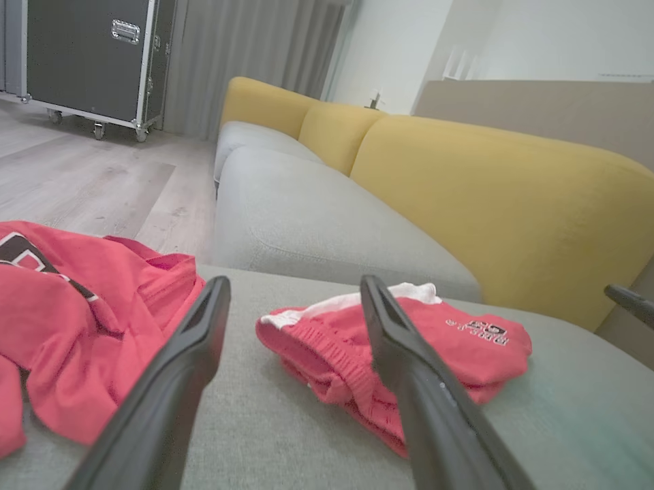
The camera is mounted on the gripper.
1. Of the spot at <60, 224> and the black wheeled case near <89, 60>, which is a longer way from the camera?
The black wheeled case near <89, 60>
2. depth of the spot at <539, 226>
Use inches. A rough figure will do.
29 inches
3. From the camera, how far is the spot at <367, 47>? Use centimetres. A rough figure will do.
256 centimetres
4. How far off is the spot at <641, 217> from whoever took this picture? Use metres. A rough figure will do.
0.72 metres
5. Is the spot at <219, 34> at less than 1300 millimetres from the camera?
No
